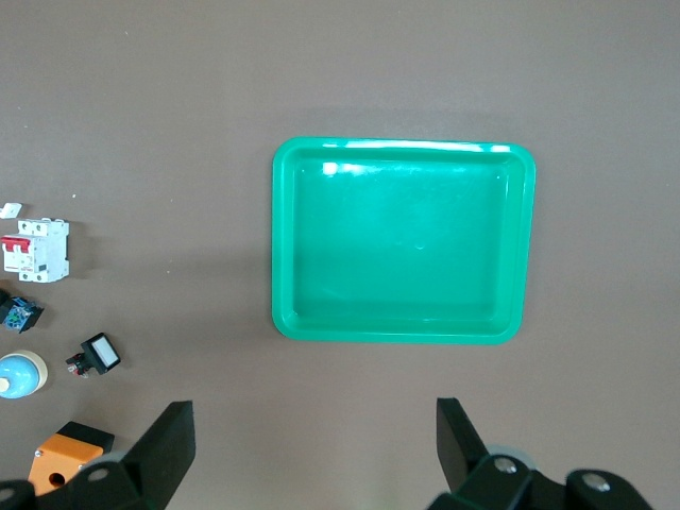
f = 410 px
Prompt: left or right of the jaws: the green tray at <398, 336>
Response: Right.

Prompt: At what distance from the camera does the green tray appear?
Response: 545 mm.

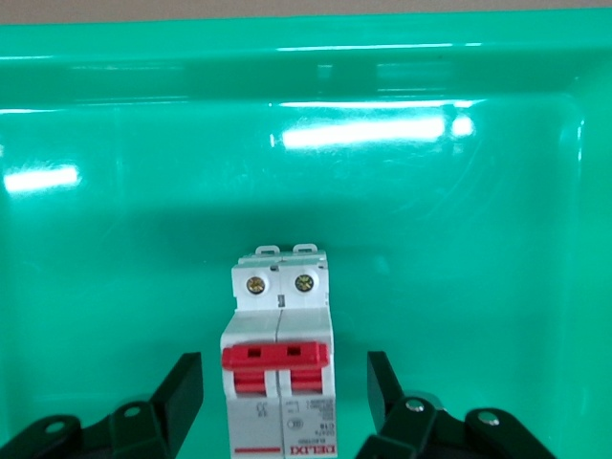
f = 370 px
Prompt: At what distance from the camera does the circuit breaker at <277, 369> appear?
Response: 119 mm.

